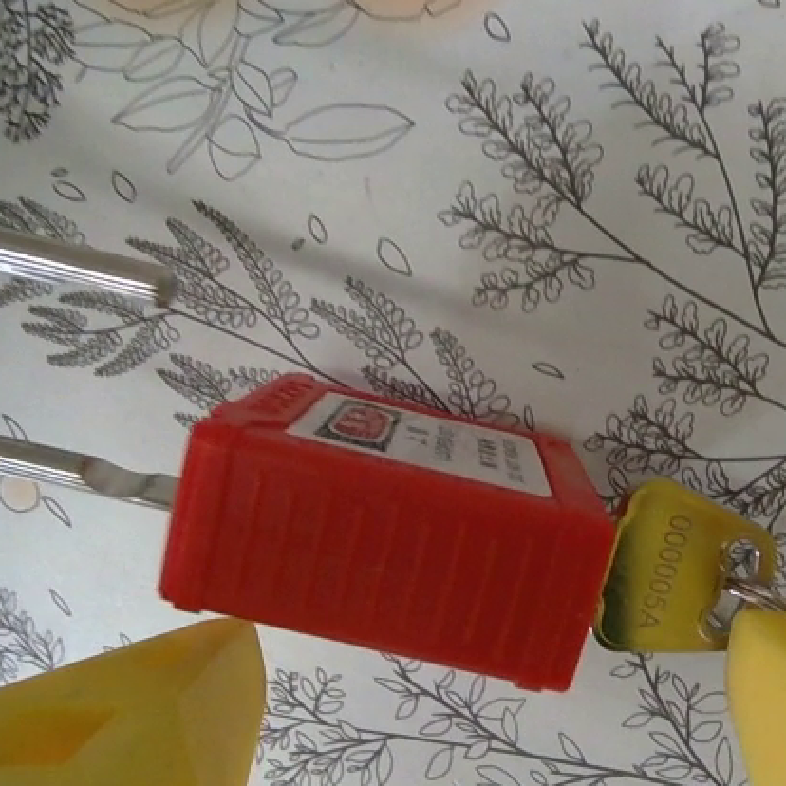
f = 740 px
Is it wrong to say that the key at [661, 568] sits left of the thin metal shackle from the camera's point of view? Yes
Cutting a strip off one side of this photo to lose the key at [661, 568] but keep the thin metal shackle, which side should I cut, left or right? Right
A scanner reads this picture one horizontal line at a time, beginning with the bottom line. Which of the key at [661, 568] or the thin metal shackle does it reach first? The key
